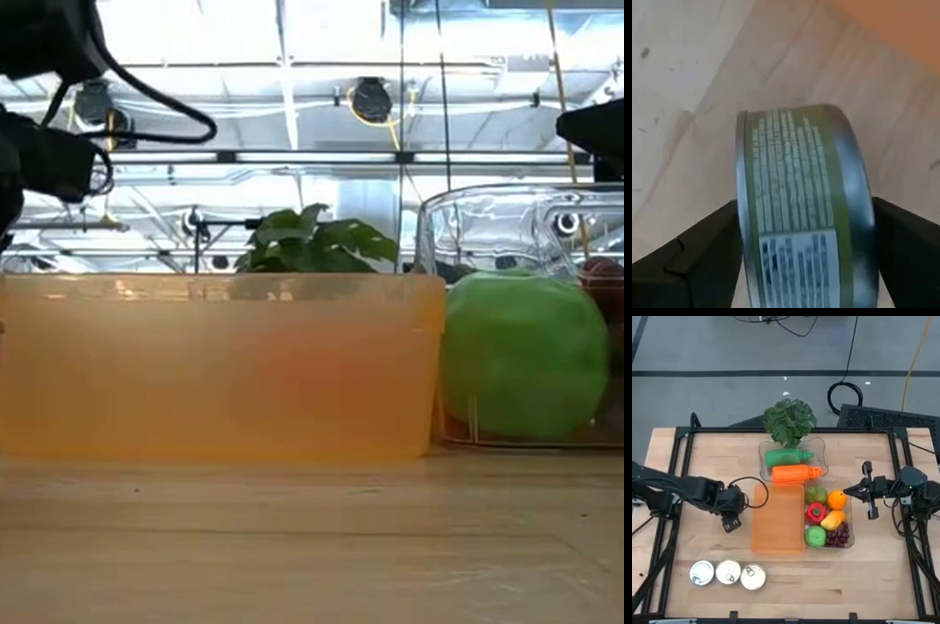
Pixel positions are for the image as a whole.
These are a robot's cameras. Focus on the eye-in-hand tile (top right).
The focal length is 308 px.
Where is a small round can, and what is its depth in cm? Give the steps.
Location: (801, 217)
Edge pixels: (740, 222), (873, 210)
Size in the image = sqrt((873 - 740)^2 + (222 - 210)^2) = 134 px
Real size ≈ 3.7 cm
Distance from the camera = focal length * real size / size in the image = 308 * 3.7 / 134 = 8.5 cm
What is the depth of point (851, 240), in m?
0.081
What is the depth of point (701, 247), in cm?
6.9
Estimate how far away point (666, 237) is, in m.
0.166
